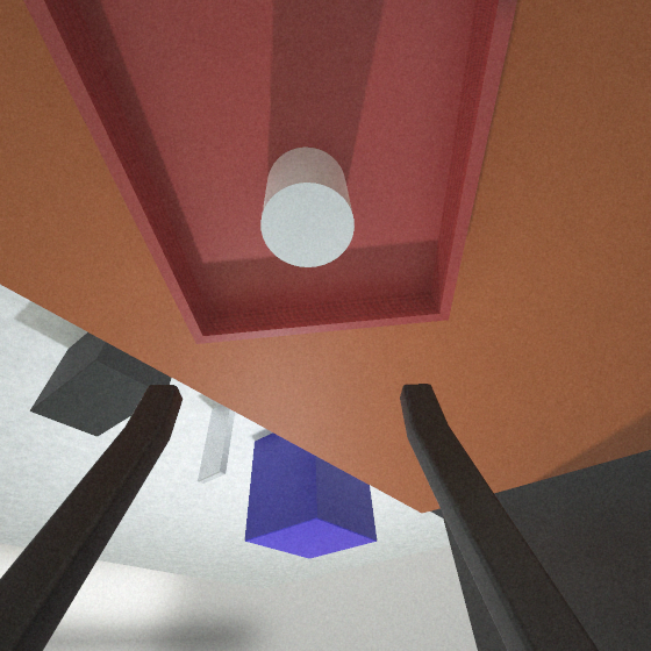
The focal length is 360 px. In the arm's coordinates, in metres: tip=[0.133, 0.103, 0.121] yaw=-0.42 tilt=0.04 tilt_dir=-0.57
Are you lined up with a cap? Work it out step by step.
Cap: pixel (307, 208)
Going straight down, the gripper lands at: (294, 273)
Gap right in the image ≈ 0.008 m
Gap up in the image ≈ 0.048 m
Image right, in the arm's axes = (cos(yaw), sin(yaw)) = (cos(-0.42), sin(-0.42)) = (0.913, -0.408)
Image up, in the arm's axes = (-sin(yaw), cos(yaw)) = (0.408, 0.913)
Move = gap right × image right + gap up × image up = 0.008 × (0.913, -0.408) + 0.048 × (0.408, 0.913) = (0.027, 0.041) m
New position = tip + move = (0.133, 0.103) + (0.027, 0.041) = (0.160, 0.144) m
Distance to move = √(0.027² + 0.041²) = 0.049 m
Lined up (within 0.02 m)? 0.049 ≥ 0.02, so no
